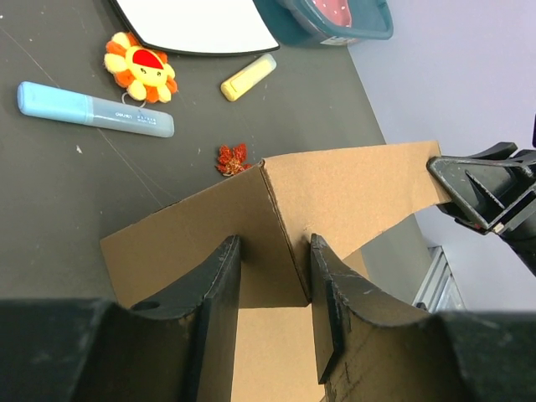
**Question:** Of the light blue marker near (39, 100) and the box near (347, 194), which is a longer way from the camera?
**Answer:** The light blue marker

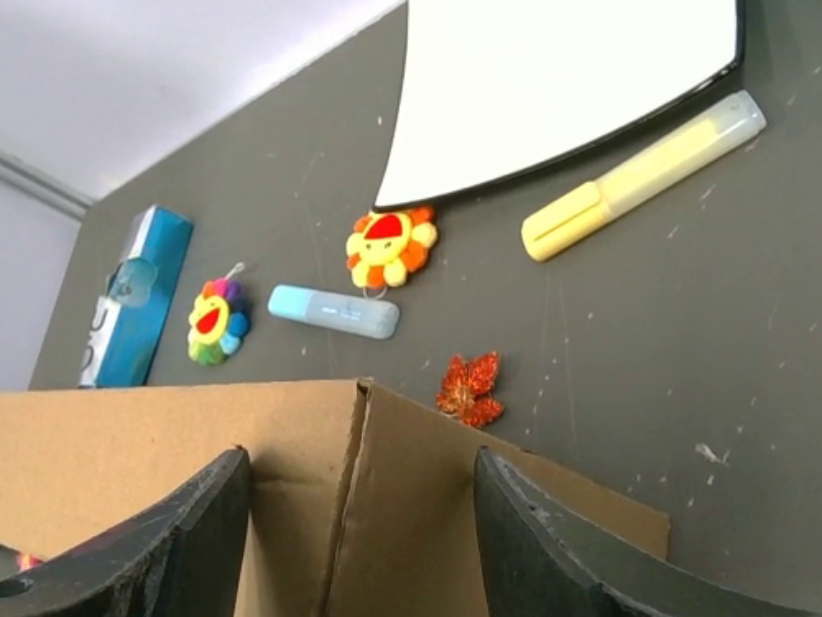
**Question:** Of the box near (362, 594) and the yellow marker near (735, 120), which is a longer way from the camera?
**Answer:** The yellow marker

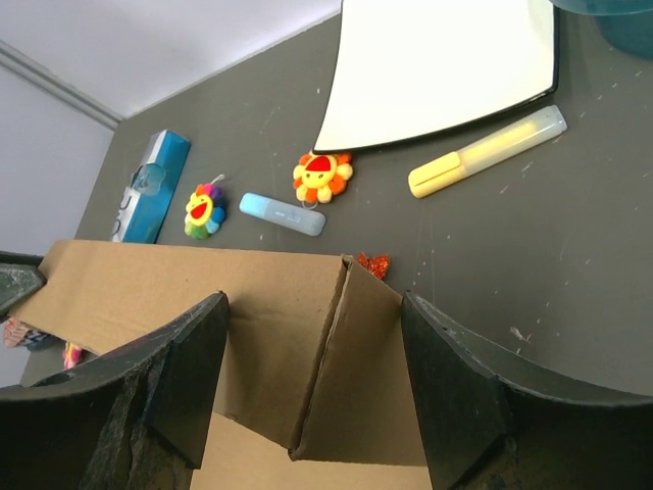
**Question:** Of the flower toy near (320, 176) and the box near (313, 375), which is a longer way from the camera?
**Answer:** The flower toy

